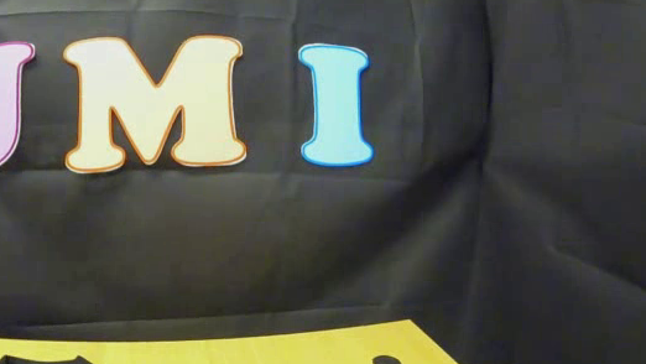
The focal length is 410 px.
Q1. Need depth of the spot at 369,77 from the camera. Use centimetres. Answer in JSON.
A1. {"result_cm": 91.9}

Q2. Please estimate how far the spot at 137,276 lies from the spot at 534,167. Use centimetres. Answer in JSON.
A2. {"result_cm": 99.6}

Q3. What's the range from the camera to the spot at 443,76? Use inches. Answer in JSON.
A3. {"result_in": 39.5}

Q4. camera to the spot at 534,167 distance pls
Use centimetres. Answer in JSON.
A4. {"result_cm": 96.7}

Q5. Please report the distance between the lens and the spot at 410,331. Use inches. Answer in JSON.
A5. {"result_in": 31.5}

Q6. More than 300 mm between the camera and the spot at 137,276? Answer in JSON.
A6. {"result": true}

